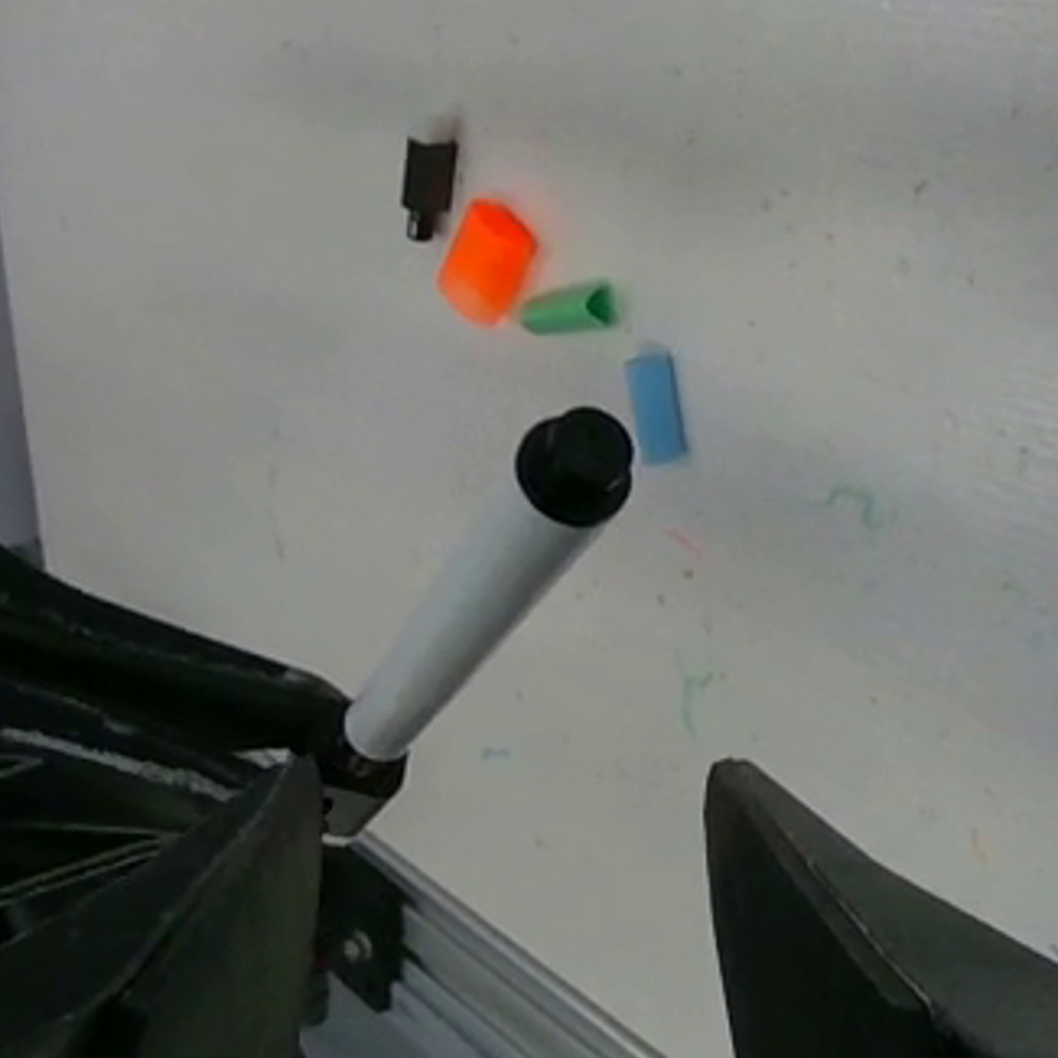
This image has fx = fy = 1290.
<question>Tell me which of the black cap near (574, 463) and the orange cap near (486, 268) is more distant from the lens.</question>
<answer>The orange cap.</answer>
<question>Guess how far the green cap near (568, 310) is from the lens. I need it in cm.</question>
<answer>~37.5cm.</answer>
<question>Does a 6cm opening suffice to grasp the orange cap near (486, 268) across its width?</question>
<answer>Yes.</answer>
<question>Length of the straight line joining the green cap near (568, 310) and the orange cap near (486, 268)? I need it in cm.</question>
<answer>~3.4cm.</answer>
